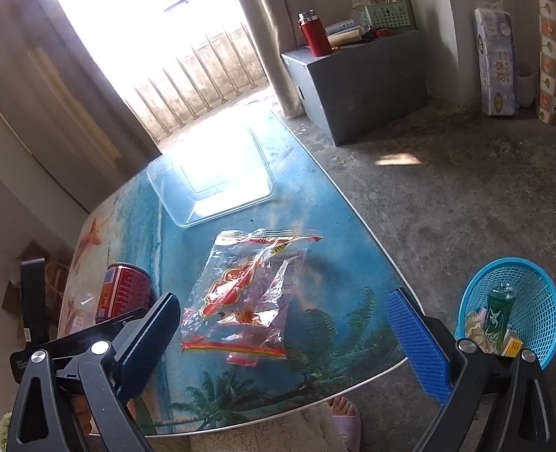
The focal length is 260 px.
the spot at (x=250, y=295) depth value: 20.4 cm.
the spot at (x=373, y=326) camera depth: 19.4 cm.
point-to-point distance the spot at (x=301, y=60)–the spot at (x=86, y=173): 130.1 cm.
camera-to-spot at (x=86, y=173) distance: 118.6 cm.
the spot at (x=165, y=236) camera distance: 38.5 cm.
foreground pick, the spot at (x=105, y=261) vs the spot at (x=301, y=60): The spot at (x=105, y=261).
the spot at (x=288, y=107) depth: 137.4 cm.
